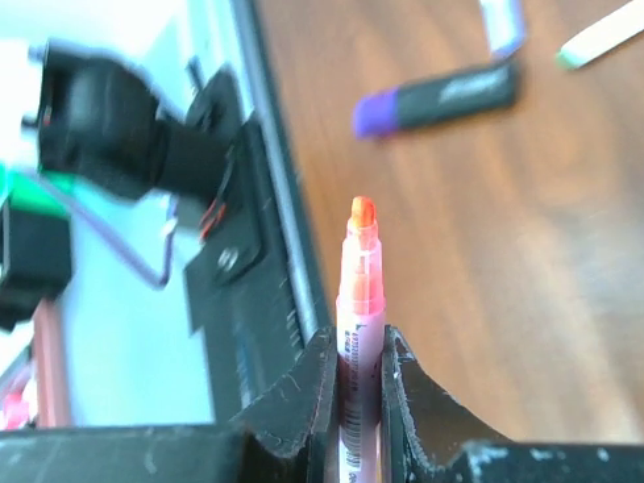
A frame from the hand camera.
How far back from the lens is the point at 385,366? 11.1 centimeters
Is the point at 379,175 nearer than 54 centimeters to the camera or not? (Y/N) Y
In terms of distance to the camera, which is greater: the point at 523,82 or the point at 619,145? The point at 523,82
